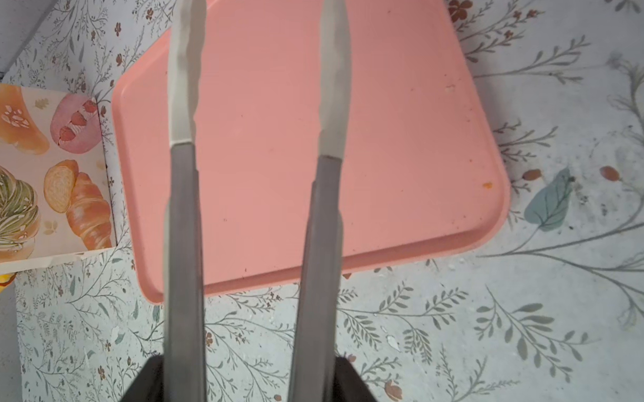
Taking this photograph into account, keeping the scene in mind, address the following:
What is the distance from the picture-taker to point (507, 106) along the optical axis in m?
0.229

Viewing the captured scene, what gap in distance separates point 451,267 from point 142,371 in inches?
8.16

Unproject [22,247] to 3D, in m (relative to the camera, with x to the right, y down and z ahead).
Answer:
(-0.334, 0.050, 0.338)

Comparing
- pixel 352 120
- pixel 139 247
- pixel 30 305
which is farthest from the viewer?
pixel 30 305

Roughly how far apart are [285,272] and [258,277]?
3.0 centimetres

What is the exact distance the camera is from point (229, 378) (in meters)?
0.346

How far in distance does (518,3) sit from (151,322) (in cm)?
44.3

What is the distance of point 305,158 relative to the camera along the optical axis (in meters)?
0.290

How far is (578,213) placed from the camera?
219 mm

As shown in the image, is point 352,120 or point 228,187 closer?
point 352,120

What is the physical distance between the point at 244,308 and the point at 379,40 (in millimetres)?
244

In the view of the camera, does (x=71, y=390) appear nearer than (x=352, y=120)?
No

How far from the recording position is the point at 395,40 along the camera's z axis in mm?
252

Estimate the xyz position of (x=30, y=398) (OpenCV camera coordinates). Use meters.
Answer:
(-0.567, 0.365, 0.611)

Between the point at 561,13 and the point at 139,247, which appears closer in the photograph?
the point at 561,13

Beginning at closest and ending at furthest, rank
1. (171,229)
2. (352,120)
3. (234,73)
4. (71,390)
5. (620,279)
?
(171,229) < (620,279) < (352,120) < (234,73) < (71,390)

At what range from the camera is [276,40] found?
0.973 feet

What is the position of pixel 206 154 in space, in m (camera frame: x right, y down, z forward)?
(-0.120, -0.045, 0.344)

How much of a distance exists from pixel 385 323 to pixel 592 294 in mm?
113

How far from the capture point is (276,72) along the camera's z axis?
0.298 metres

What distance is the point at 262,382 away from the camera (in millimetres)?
327

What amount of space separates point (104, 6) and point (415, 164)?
47.5 cm

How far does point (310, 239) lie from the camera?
9.2 centimetres
